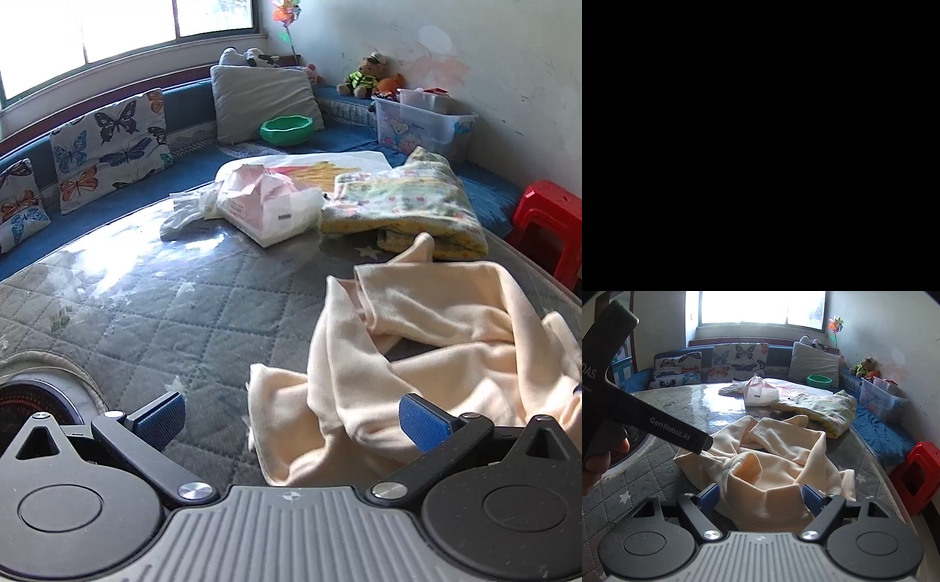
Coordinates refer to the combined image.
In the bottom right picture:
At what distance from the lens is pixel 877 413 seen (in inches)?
44.68

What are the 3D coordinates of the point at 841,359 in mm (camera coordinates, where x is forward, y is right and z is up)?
(1869, 1067, 1041)

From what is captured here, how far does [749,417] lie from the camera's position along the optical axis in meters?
0.320

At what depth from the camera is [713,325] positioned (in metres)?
2.156

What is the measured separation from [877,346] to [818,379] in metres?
0.822

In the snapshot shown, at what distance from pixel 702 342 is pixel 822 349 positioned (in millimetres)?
1532

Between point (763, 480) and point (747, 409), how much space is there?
26.5 centimetres

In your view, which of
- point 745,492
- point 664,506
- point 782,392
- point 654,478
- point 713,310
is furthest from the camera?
point 713,310

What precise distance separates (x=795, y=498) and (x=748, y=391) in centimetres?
33.9

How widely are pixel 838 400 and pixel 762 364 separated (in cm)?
151.1

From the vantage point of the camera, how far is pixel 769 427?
0.314 meters

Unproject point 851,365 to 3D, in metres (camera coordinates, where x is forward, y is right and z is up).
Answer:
(1.791, 1.168, 0.936)

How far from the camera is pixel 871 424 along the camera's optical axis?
1037mm

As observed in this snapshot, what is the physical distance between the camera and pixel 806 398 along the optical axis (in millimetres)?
460

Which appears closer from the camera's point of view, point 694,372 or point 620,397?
point 620,397

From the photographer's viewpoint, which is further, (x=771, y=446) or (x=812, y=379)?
(x=812, y=379)

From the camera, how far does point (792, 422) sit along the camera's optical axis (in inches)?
12.59

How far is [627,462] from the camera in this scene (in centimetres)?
24.5

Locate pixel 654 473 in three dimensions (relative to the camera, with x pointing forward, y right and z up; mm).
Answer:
(233, -178, -59)

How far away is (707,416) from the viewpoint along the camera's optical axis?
392mm

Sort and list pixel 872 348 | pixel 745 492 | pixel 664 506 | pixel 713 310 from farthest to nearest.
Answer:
pixel 713 310, pixel 872 348, pixel 745 492, pixel 664 506

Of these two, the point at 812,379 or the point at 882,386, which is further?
the point at 812,379

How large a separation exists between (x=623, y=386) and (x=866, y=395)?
225.4 cm
